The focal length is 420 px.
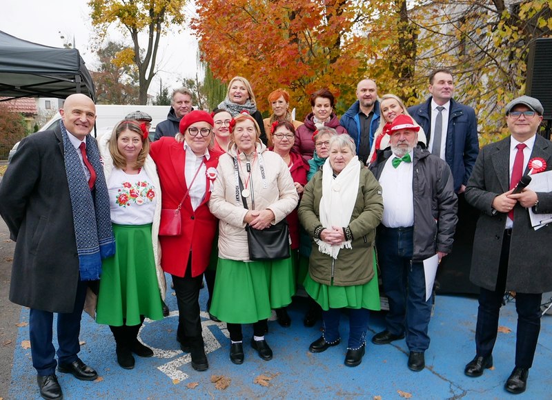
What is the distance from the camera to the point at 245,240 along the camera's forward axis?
3443 mm

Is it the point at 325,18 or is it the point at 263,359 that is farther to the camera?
the point at 325,18

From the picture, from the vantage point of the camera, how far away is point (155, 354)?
12.5ft

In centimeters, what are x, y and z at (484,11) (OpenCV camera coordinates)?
(369, -334, 741)

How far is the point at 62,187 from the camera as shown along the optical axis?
9.47 feet

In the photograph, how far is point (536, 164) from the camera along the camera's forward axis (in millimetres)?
2961

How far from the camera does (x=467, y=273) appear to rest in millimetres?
5156

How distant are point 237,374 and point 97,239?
5.18 feet

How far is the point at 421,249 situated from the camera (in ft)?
11.2

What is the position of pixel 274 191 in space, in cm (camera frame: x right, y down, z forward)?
(-1, -7, 354)

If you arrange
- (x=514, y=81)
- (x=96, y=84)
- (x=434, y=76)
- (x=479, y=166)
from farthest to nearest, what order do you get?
(x=96, y=84) > (x=514, y=81) > (x=434, y=76) > (x=479, y=166)

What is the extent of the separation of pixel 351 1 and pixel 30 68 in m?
4.75

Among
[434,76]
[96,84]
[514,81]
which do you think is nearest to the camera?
[434,76]

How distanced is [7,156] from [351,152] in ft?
97.1

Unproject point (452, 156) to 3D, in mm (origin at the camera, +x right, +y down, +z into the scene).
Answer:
(1812, -450, 4301)

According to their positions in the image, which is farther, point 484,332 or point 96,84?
point 96,84

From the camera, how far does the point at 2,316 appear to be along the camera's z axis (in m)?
4.66

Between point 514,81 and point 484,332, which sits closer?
point 484,332

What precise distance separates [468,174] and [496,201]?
144 centimetres

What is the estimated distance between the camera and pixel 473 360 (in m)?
3.52

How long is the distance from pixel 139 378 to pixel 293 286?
151 centimetres

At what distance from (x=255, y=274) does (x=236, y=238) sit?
369 mm

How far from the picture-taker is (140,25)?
779 inches
